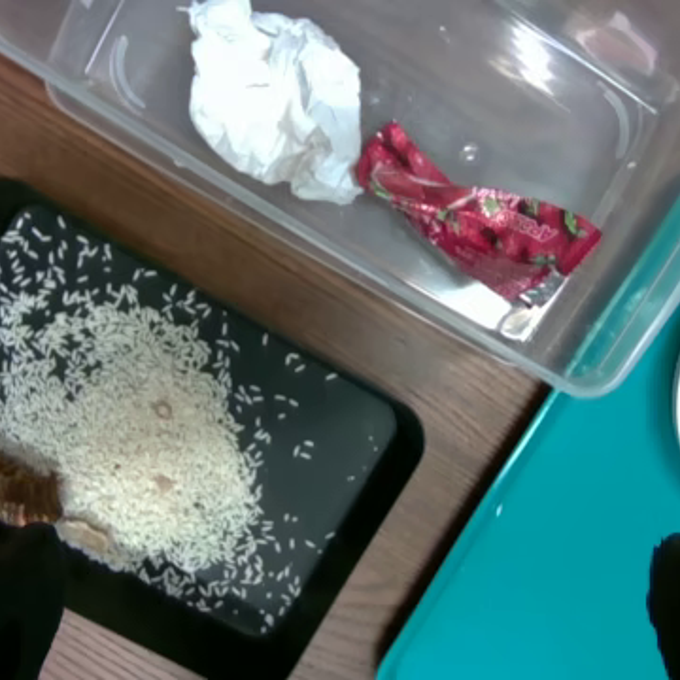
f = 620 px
[request] How much do the fingers need to go left or right to get in line with the white tissue? (in inches)
[reply] 1.7 to the left
[request] For the teal tray at (529,612), what's the left/right correction for the gripper? (in inches)
[reply] 4.1 to the right
[request] By how much should the gripper move forward to bring its tips level with the white tissue? (in inches) Leave out the unit.
[reply] 10.3
